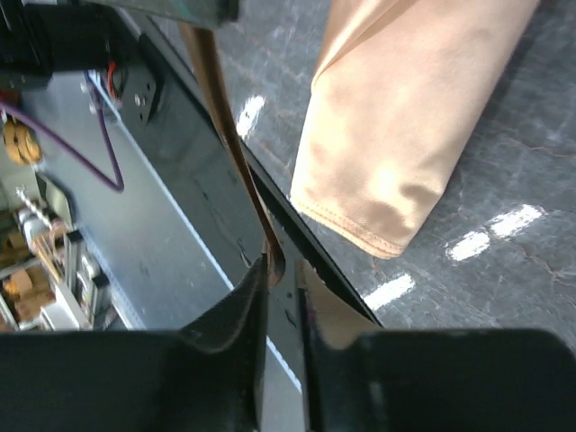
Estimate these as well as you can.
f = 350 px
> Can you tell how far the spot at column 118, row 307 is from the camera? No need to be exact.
71cm
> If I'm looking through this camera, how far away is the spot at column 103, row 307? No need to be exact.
78cm
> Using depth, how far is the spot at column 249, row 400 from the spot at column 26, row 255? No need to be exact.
534cm
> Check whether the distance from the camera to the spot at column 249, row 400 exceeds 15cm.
no
